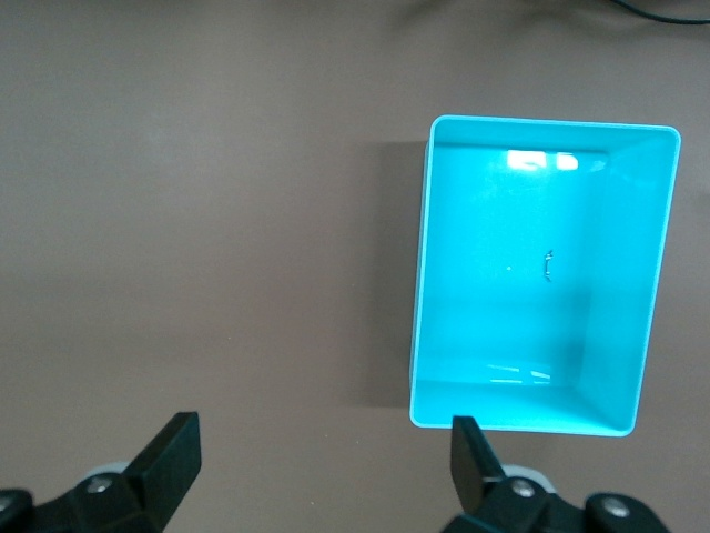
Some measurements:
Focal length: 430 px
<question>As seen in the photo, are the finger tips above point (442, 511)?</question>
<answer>yes</answer>
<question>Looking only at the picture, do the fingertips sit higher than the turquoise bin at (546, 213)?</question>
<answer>no</answer>
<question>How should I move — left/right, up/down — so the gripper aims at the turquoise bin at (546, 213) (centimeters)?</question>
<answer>24.3 to the right; 8.4 up</answer>
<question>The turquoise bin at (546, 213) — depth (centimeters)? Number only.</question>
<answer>51.8</answer>
